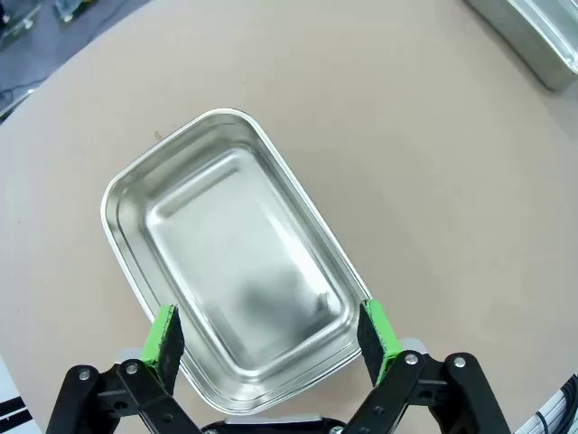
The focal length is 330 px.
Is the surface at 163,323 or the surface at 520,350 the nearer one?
For the surface at 163,323 versus the surface at 520,350, closer to the camera is the surface at 163,323.
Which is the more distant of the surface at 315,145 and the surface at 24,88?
Comparing how far the surface at 315,145 and the surface at 24,88 are from the camera, the farther is the surface at 24,88.
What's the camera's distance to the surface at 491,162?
The estimated depth of the surface at 491,162 from the camera is 25.0 centimeters.
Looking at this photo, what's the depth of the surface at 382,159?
In this image, the depth of the surface at 382,159 is roughly 25.5 centimeters.
